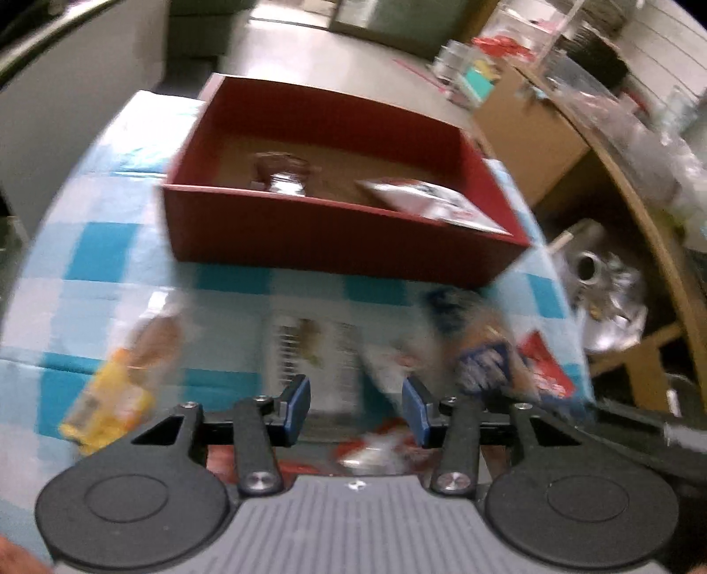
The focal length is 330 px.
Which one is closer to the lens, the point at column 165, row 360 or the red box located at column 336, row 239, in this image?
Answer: the point at column 165, row 360
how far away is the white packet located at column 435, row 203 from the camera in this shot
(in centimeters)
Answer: 23.7 cm
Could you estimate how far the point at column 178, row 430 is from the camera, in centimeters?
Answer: 8.0 cm
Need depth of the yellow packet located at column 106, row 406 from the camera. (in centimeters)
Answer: 14.5 cm
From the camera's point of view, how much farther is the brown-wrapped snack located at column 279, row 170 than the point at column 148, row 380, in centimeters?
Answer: 10.5 cm
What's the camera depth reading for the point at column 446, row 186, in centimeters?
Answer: 36.0 cm
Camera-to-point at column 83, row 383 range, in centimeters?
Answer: 15.0 cm
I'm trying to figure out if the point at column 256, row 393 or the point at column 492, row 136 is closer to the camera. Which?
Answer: the point at column 256, row 393
